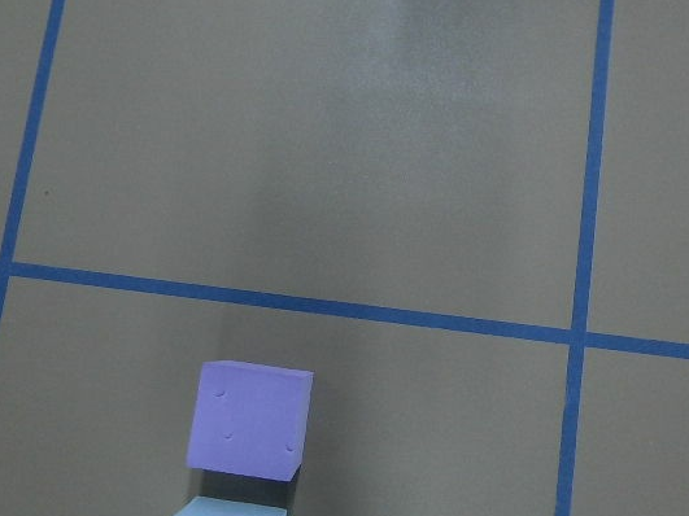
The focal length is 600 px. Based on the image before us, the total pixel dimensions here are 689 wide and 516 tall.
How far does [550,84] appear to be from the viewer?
16.73 inches

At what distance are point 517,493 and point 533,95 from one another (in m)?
0.272

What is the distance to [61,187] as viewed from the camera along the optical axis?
0.430m

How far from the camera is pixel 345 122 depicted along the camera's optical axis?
0.427m

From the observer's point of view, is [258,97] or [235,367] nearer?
[235,367]

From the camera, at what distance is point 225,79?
17.16 inches

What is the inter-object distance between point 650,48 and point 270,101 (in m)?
0.272

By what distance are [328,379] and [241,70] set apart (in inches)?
9.01

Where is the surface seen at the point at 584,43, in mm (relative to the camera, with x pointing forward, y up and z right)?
(428, 153, 171)

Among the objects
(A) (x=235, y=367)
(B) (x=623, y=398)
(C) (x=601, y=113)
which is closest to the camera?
(A) (x=235, y=367)

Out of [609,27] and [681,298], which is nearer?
[681,298]

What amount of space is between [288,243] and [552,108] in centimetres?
20.8

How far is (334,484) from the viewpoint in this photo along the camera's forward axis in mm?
392

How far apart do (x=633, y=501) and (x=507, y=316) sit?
143mm

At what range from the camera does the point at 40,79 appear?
44.3cm

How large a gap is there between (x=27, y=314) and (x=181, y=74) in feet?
0.661

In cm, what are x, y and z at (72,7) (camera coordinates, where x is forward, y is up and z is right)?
(45.0, 18.6, -20.2)

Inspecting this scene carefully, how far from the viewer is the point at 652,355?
1.297ft

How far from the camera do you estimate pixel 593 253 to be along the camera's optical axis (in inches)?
16.01

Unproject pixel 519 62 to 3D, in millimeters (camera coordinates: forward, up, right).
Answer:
(428, 139, 124)

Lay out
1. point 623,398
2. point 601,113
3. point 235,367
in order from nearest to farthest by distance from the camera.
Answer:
point 235,367 → point 623,398 → point 601,113

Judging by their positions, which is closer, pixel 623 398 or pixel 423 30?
pixel 623 398

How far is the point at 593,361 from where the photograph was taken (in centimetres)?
39.7
